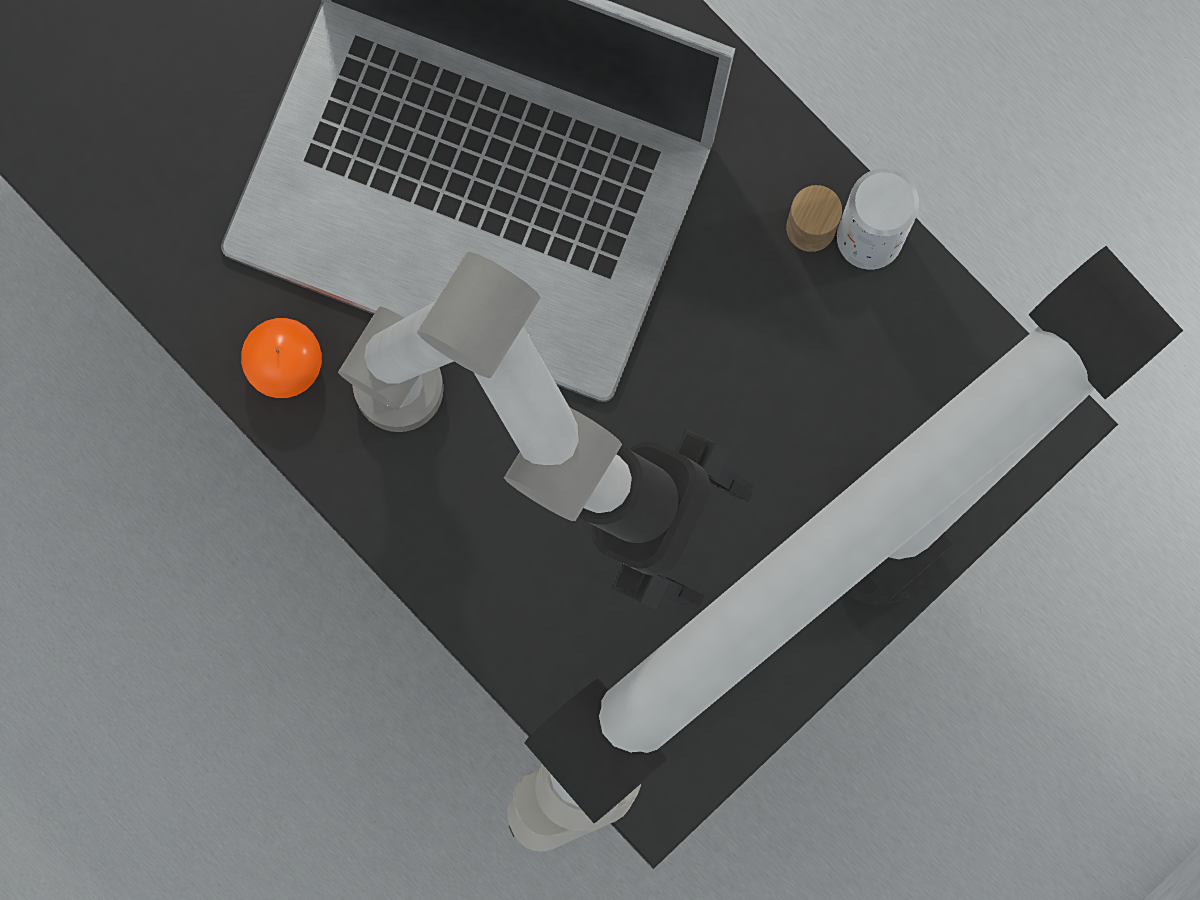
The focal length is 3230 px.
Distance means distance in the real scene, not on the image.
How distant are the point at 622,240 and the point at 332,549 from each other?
711 mm

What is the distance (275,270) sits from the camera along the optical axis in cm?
256.2

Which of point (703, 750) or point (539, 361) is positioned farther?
point (703, 750)

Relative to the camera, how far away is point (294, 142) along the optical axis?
2.58 m

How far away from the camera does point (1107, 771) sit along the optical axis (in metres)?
3.14

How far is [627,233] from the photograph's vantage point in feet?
8.42

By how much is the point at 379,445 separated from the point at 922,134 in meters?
0.89

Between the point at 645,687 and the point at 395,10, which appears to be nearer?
the point at 645,687

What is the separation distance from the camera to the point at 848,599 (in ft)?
8.33

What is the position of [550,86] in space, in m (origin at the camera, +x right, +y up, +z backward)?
(-0.040, 0.291, -2.580)

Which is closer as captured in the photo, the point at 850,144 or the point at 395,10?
the point at 395,10

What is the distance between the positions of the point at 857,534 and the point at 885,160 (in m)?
1.24

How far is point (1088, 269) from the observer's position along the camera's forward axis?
1966 mm

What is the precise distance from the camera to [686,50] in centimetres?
239.9

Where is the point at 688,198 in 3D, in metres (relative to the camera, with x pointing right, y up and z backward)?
(0.071, 0.200, -2.572)

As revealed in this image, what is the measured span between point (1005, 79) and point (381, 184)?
2.938 feet

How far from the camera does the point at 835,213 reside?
99.08 inches
